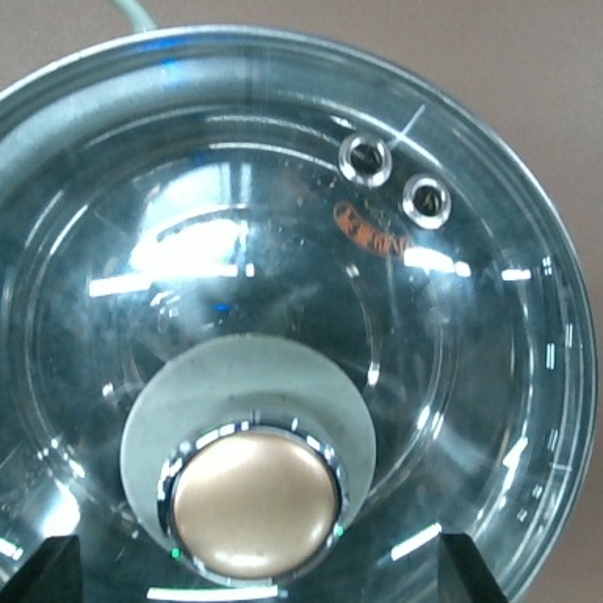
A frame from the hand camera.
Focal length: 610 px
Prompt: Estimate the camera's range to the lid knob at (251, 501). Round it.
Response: 15 cm

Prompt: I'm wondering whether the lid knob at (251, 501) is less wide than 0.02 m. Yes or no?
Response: no

